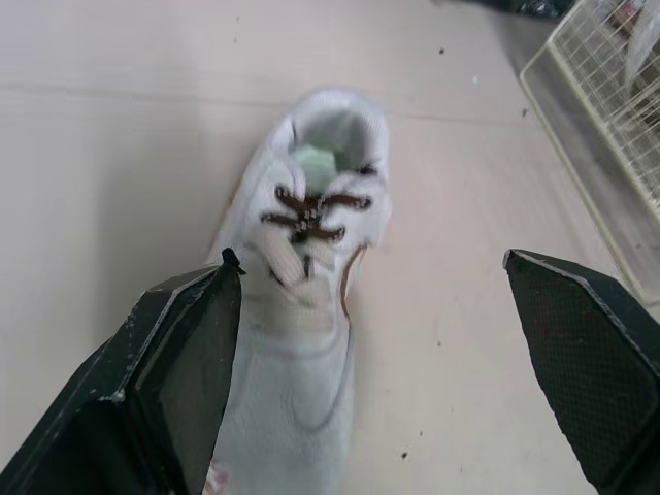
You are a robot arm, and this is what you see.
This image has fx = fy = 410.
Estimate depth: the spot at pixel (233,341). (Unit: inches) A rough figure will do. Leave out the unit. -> 4
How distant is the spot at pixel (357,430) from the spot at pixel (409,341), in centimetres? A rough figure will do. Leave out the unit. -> 5
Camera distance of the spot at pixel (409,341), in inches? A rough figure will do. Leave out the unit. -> 8
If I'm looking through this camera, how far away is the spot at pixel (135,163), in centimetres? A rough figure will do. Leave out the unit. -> 18
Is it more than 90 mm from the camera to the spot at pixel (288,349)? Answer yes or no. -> Yes.
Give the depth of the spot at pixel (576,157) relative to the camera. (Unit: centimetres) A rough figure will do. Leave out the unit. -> 32
